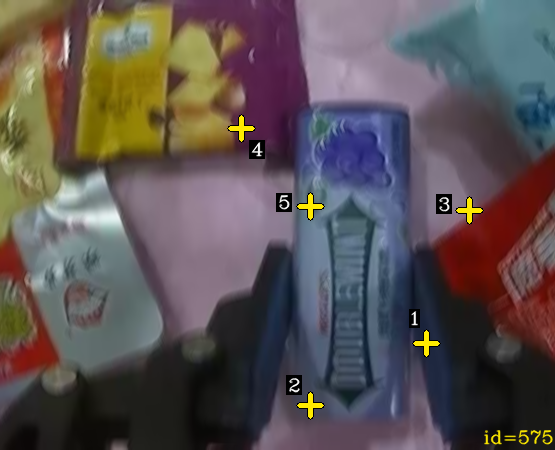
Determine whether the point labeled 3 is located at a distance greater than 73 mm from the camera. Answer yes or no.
Yes.
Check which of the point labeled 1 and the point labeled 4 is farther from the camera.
The point labeled 4.
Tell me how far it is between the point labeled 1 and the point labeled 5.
41 mm.
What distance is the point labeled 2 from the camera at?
106 mm.
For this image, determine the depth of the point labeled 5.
110 mm.
